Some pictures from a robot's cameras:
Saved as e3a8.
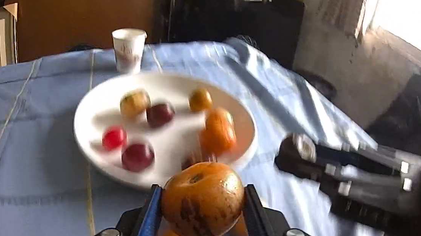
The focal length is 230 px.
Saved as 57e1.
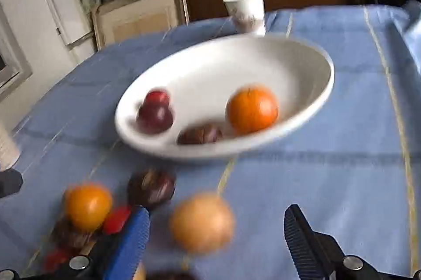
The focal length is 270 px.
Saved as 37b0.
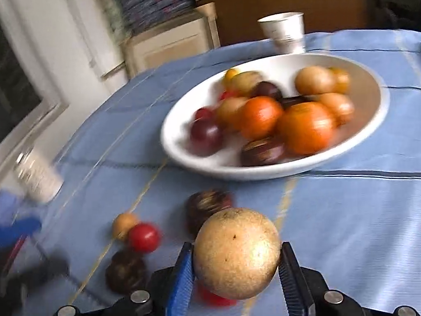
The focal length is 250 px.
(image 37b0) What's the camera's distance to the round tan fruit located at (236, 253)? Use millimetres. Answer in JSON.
{"result_mm": 105}
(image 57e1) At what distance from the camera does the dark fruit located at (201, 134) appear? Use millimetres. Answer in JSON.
{"result_mm": 233}
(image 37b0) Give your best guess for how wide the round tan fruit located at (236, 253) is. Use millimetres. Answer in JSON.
{"result_mm": 40}
